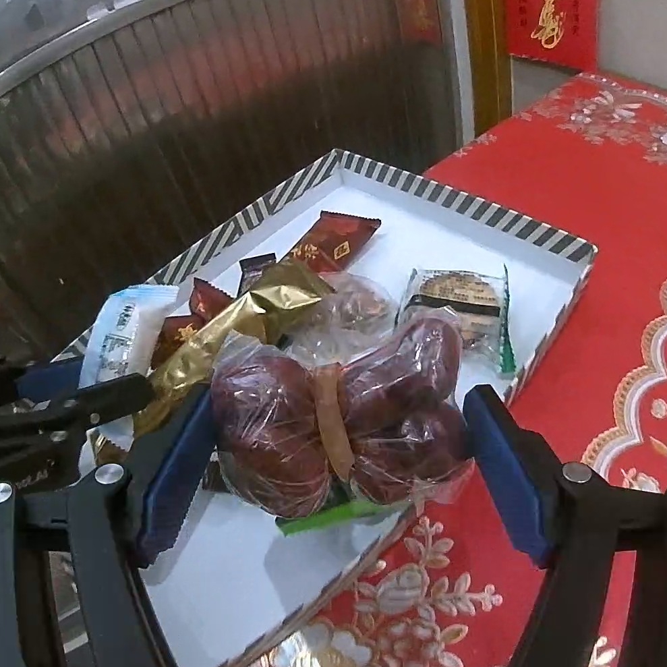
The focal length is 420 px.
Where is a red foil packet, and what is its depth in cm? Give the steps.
Pixel: (334, 240)
Endpoints: (315, 222), (355, 256)
Apparent size = √((355 - 315)² + (256 - 222)²) = 52 px
True size ≈ 3.6 cm
Distance = focal length · true size / apparent size = 420 · 3.6 / 52 = 29.1 cm
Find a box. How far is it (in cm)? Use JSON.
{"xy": [237, 584], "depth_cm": 15.4}
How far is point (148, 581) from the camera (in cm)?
15.7
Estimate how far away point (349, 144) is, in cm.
57.0
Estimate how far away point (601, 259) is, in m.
0.248
